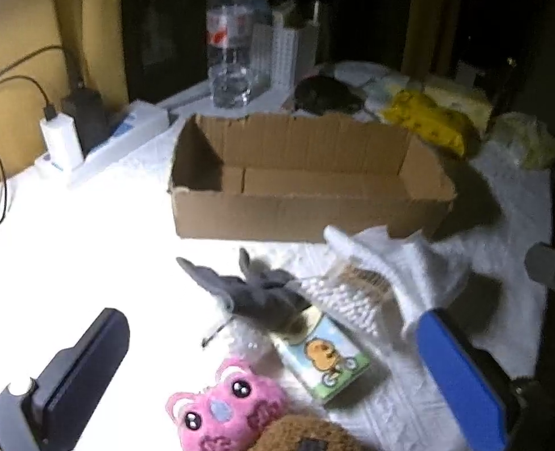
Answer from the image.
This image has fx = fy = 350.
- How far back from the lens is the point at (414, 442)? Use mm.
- 203mm
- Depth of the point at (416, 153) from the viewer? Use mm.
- 377mm
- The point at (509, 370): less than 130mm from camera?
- no
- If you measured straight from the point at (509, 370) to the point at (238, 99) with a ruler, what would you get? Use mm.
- 503mm
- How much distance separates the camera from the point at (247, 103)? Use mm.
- 532mm
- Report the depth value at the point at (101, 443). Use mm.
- 181mm
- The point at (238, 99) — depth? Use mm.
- 515mm
